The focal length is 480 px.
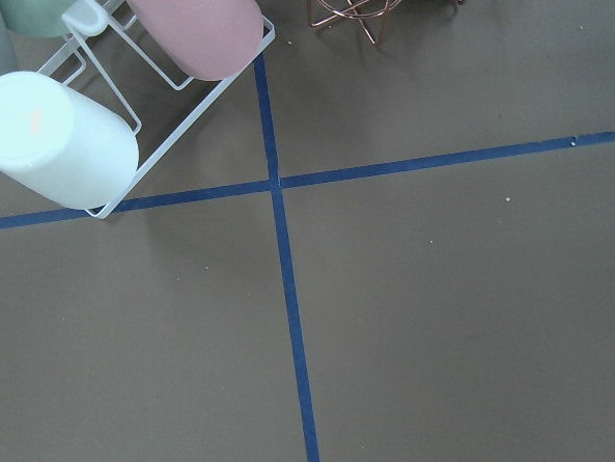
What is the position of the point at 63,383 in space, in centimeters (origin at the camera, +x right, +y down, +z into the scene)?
(-20.2, 12.6, 40.1)

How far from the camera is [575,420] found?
1.293ft

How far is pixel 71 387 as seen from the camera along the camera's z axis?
0.400 m

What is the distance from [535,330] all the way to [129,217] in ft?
1.172

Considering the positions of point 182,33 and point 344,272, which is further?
point 344,272

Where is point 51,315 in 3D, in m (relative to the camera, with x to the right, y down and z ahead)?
(-0.216, 0.071, 0.407)

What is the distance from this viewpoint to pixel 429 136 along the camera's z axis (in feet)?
1.387

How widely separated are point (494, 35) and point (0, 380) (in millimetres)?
520

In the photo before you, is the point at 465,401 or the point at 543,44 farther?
the point at 543,44

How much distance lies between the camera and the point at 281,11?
43.7 cm

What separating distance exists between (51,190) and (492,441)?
377 millimetres

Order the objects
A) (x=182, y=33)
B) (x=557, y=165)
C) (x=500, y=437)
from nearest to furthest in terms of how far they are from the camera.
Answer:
(x=182, y=33)
(x=500, y=437)
(x=557, y=165)

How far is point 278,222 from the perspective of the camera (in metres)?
0.415

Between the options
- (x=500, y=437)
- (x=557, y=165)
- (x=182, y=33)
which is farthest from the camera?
(x=557, y=165)

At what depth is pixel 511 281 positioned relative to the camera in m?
0.408

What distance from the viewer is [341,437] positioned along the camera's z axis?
394mm

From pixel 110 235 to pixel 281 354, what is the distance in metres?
0.178

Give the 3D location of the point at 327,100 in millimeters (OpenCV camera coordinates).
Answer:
(17, -116, 427)

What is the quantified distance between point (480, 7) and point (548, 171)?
0.161 metres

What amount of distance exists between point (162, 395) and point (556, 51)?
0.455 meters

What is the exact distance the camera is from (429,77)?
16.88 inches

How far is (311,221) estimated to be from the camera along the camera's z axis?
1.361 feet
